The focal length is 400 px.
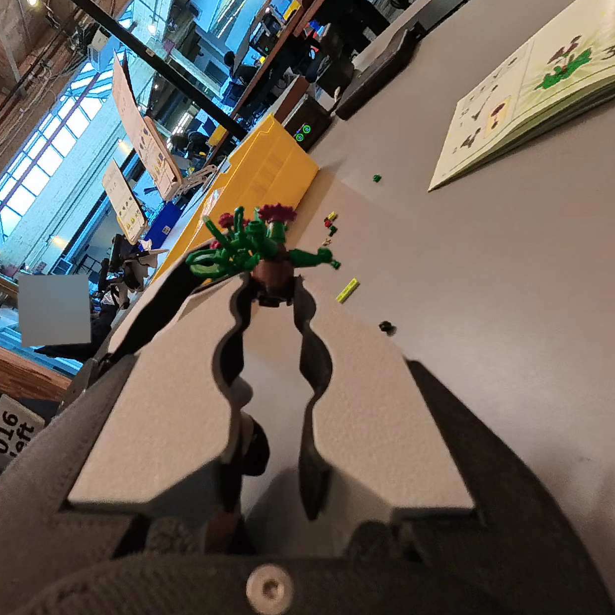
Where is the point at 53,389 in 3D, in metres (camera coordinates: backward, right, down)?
(-1.671, -1.126, 0.363)

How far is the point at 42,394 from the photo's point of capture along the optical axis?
1650 millimetres

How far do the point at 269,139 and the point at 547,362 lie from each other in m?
0.476

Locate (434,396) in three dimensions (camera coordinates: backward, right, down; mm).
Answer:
(-86, 26, 19)

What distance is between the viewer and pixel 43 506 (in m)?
0.059

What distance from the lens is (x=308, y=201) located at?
55.9cm

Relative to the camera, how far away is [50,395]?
166.8 cm

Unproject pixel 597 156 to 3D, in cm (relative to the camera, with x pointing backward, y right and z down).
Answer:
(-21.0, 14.0, -7.3)

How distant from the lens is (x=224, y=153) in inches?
171.69

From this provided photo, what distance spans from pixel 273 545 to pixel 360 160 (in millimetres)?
409

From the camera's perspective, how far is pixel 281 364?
355 millimetres

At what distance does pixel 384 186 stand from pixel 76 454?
0.367m

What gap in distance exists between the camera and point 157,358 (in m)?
0.090

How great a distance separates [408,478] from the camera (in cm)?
6.9

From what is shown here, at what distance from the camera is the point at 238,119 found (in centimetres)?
326.6

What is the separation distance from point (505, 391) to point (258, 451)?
148 mm

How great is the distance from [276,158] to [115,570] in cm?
55.9
